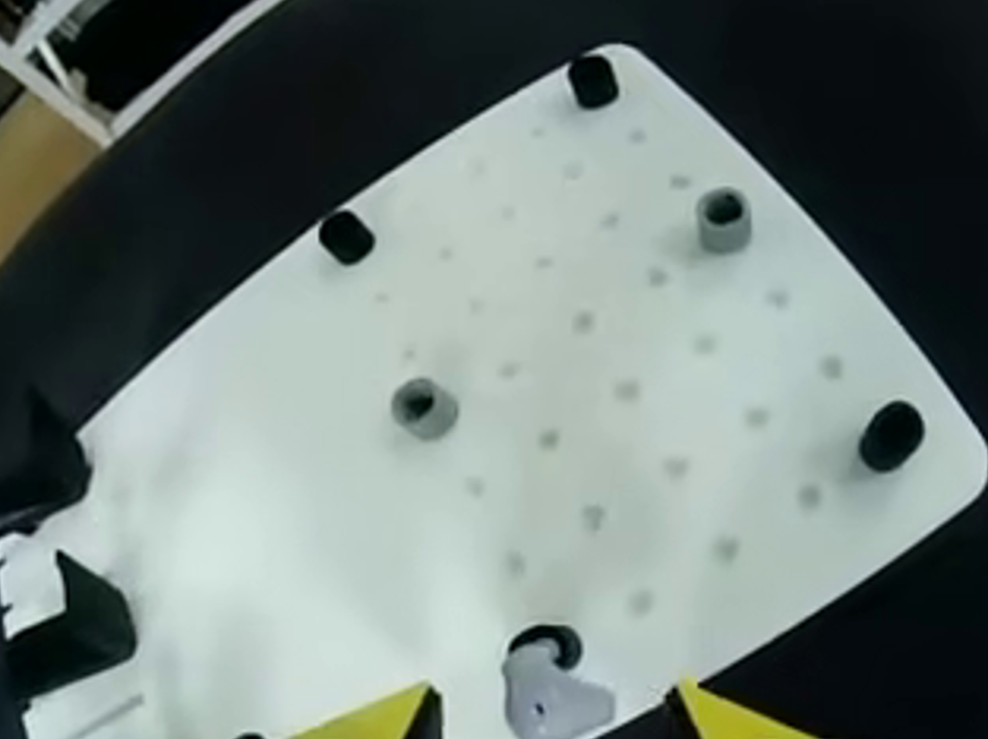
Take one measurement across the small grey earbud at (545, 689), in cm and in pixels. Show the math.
Real size ≈ 1.3 cm
Edge pixels: (505, 714), (576, 672)
Size in pixels = √((576 - 505)² + (714 - 672)²) = 82 px
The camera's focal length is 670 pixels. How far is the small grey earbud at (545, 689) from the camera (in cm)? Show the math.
Depth = focal length · real size / size in pixels = 670 · 1.3 / 82 = 10.6 cm
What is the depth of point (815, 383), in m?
0.135
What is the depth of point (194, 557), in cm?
16.2
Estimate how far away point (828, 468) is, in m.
0.129
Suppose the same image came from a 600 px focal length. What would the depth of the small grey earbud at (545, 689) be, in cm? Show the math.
Depth = focal length · real size / size in pixels = 600 · 1.3 / 82 = 9.5 cm
